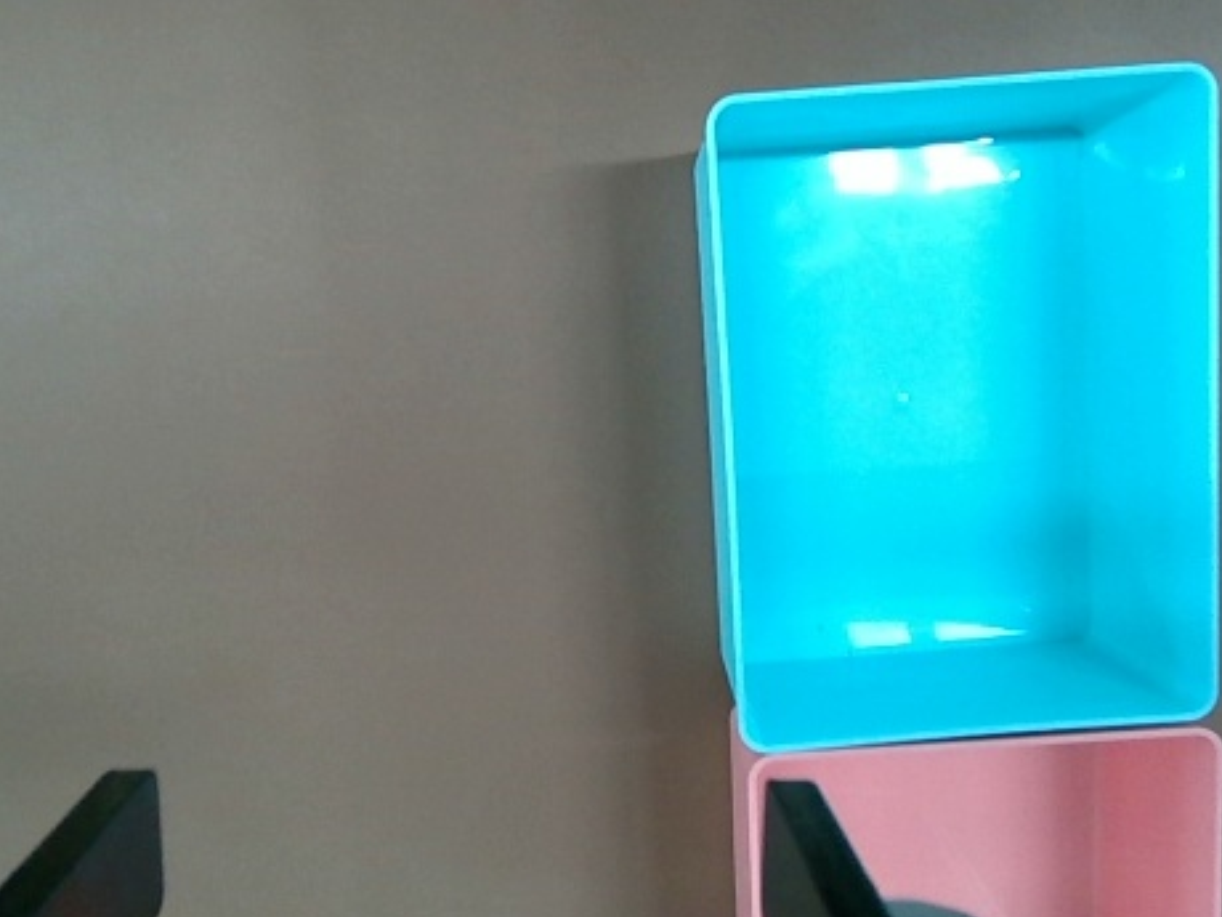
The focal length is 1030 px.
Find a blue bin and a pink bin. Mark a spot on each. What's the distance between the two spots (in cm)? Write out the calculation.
Blue bin: at (960, 275), depth ≈ 59.1 cm
Pink bin: at (1077, 841), depth ≈ 62.2 cm
Difference across the image ≈ 35.1 cm
Depth difference = 62.2 - 59.1 = 3.1 cm
Total distance = √(difference across the image² + depth difference²) = √(35.1² + 3.1²) = 35.2 cm
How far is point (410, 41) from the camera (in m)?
0.577
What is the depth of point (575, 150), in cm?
58.3
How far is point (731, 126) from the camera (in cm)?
52.7
